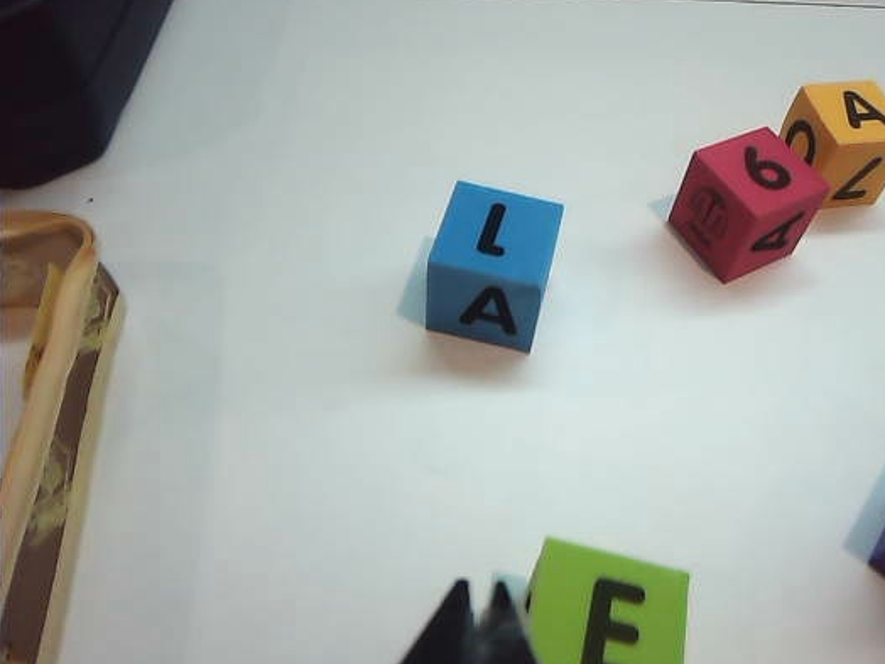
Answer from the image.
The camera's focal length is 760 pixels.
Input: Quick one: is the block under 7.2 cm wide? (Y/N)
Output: Y
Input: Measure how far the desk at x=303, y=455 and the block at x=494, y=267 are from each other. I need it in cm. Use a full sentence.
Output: In the real scene, the desk and the block are separated by 10.9 cm, point to point.
